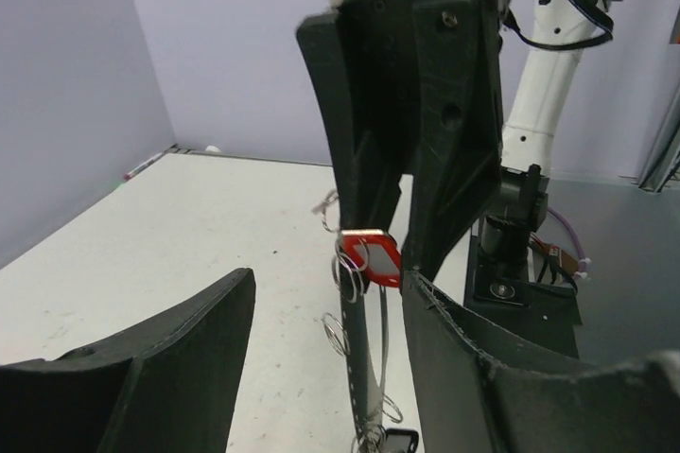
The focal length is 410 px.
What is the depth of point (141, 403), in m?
0.068
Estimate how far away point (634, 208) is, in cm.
68.1
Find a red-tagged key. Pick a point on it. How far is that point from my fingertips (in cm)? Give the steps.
Where the fingertips would meet: pixel (326, 277), depth ≈ 14.9 cm
Red-tagged key: pixel (367, 244), depth ≈ 17.8 cm
Ahead = object depth - fingertip depth = 17.8 - 14.9 = 2.9 cm
Right of the fingertips ≈ 1.7 cm
Down from the fingertips ≈ -1.1 cm
Total distance = √(ahead² + right² + down²) = √(2.9² + 1.7² + (-1.1)²) = 3.5 cm
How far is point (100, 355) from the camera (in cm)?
7.2
